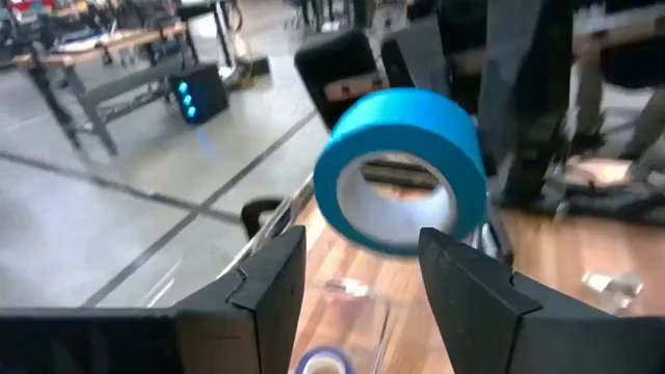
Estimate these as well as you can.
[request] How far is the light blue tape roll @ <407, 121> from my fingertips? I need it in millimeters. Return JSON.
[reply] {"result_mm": 42}
